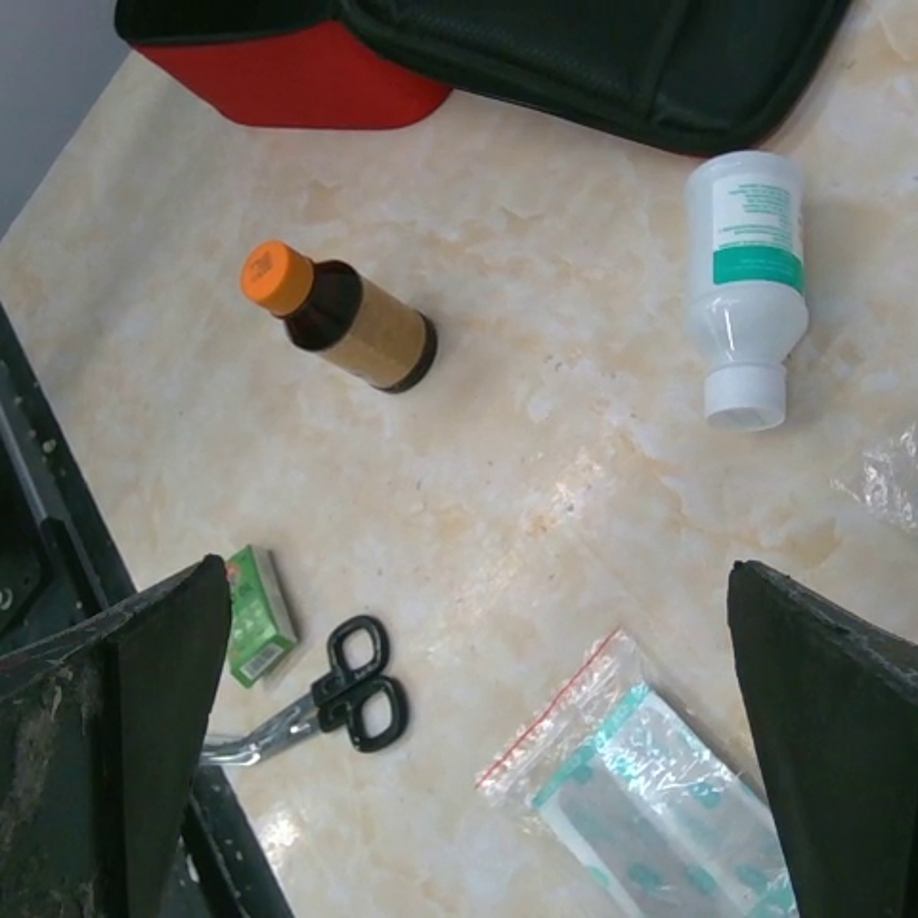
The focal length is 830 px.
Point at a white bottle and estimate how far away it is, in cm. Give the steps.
Pixel: (744, 190)
Opposite edges: (741, 152), (752, 429)
Span in the image = sqrt((752 - 741)^2 + (429 - 152)^2) = 277 px
Actual span ≈ 10.4 cm
Distance = focal length * actual span / span in the image = 830 * 10.4 / 277 = 31.2 cm
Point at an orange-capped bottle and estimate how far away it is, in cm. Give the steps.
Pixel: (349, 324)
Opposite edges: (244, 265), (431, 361)
Span in the image = sqrt((431 - 244)^2 + (361 - 265)^2) = 210 px
Actual span ≈ 10.1 cm
Distance = focal length * actual span / span in the image = 830 * 10.1 / 210 = 39.9 cm
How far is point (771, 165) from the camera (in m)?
0.306
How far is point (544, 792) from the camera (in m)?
0.317
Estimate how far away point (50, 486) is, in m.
0.574
